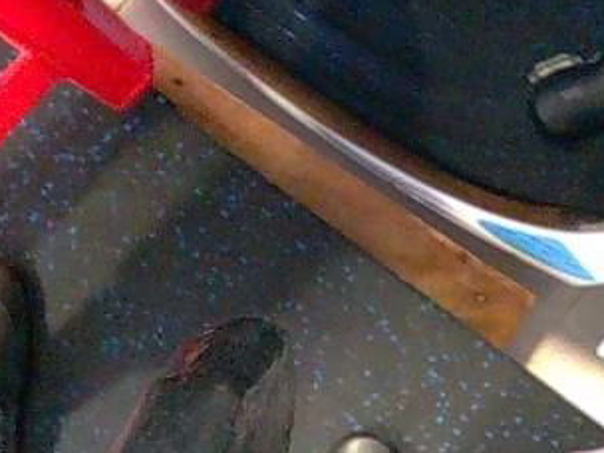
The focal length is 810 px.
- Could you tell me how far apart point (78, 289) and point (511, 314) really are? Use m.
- around 0.362 meters
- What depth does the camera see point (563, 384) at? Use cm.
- around 66.0 centimeters
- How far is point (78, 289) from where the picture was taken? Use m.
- around 0.653 meters
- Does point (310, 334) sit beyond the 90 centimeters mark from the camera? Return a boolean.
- false
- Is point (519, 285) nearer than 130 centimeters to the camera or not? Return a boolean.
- true
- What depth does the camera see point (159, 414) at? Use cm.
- around 7.1 centimeters
